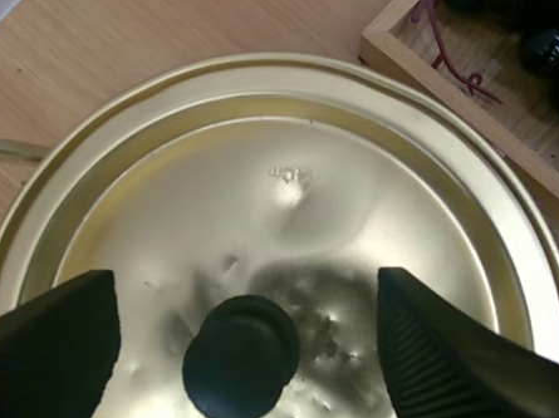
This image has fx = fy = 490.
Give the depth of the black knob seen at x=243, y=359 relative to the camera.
11.1 centimeters.
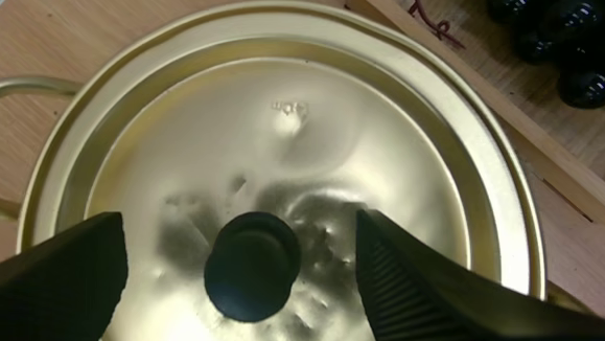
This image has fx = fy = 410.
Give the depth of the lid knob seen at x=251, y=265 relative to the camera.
10.8 centimeters.
